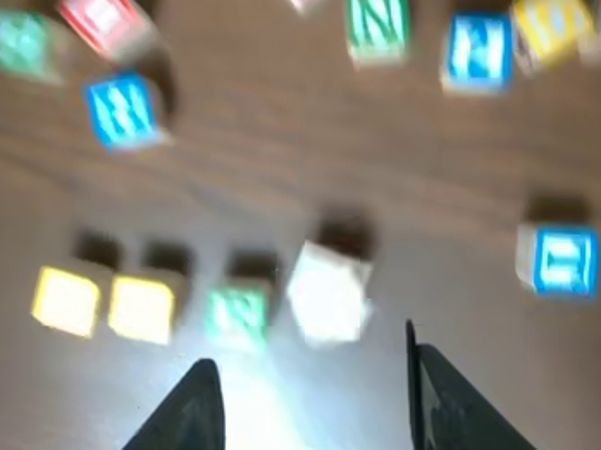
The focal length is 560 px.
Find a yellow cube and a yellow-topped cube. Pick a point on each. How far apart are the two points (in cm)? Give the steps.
Yellow cube: pixel (66, 304), depth ≈ 30.2 cm
Yellow-topped cube: pixel (142, 307), depth ≈ 29.8 cm
Gap across the image ≈ 4.2 cm
Depth gap = 30.2 - 29.8 = 0.4 cm
Distance = √(gap across the image² + depth gap²) = √(4.2² + 0.4²) = 4.2 cm
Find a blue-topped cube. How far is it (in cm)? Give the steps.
Position in the image: (479, 56)
Opposite edges: (475, 92), (479, 17)
Apparent size = √((479 - 475)² + (92 - 17)²) = 75 px
Physical size ≈ 3.7 cm
Depth = focal length × physical size / apparent size = 560 × 3.7 / 75 = 27.6 cm
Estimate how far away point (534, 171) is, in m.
0.307
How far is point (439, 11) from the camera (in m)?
0.305
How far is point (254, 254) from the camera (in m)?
0.322
